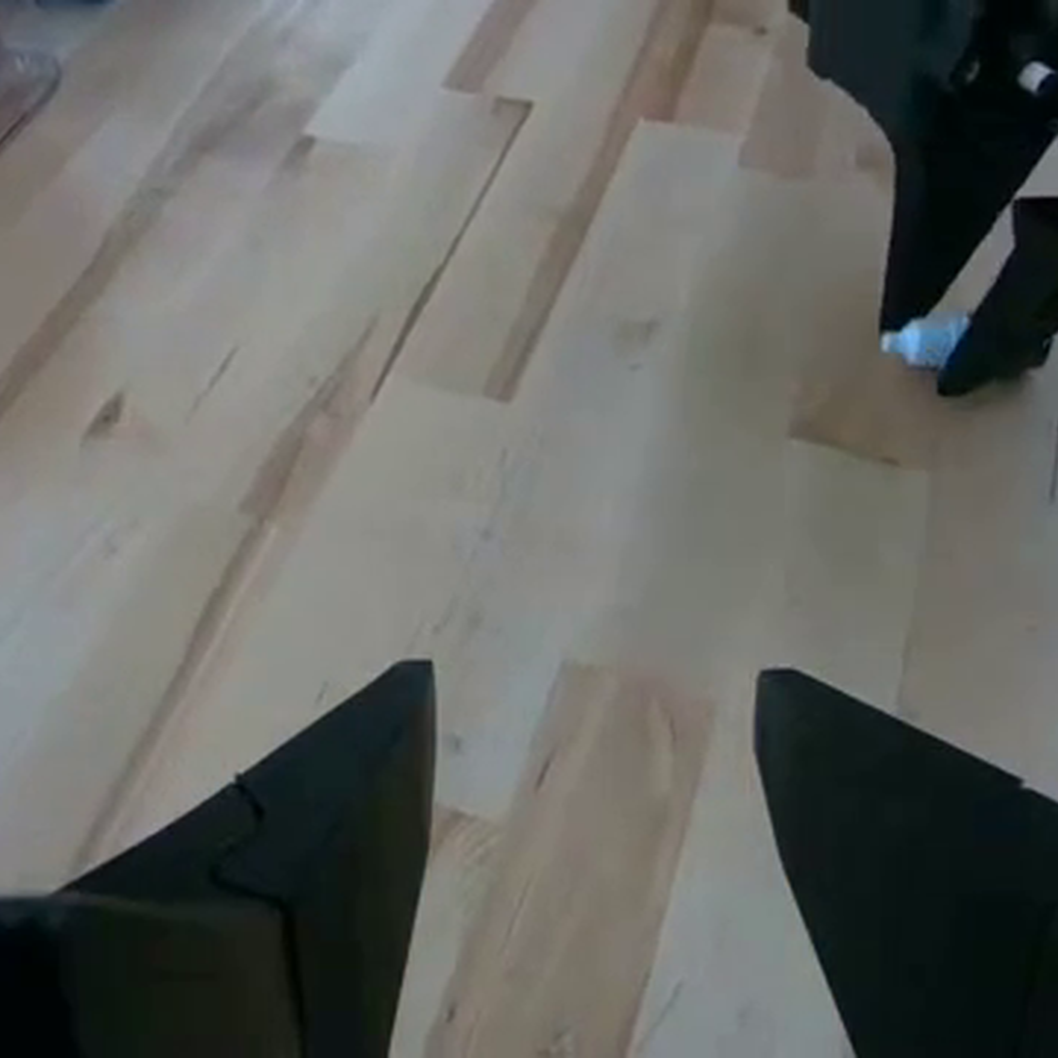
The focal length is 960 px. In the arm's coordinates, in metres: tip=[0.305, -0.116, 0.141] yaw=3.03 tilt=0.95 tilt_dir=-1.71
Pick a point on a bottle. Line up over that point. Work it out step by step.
Bottle: pixel (924, 342)
Where the gripper would land: (538, 947)
Gap right in the picture ≈ 0.123 m
Gap up in the picture ≈ 0.172 m
Picture right, in the arm's axes = (cos(yaw), sin(yaw)) = (cos(3.03), sin(3.03)) = (-0.994, 0.111)
Picture up, in the arm's axes = (-sin(yaw), cos(yaw)) = (-0.111, -0.994)
Move = gap right × picture right + gap up × picture up = 0.123 × (-0.994, 0.111) + 0.172 × (-0.111, -0.994) = (-0.141, -0.157) m
Target = tip + move = (0.305, -0.116) + (-0.141, -0.157) = (0.164, -0.273) m
Length of the move = √((-0.141)² + (-0.157)²) = 0.211 m
Lined up already (within 0.02 m)? 0.211 ≥ 0.02, so no
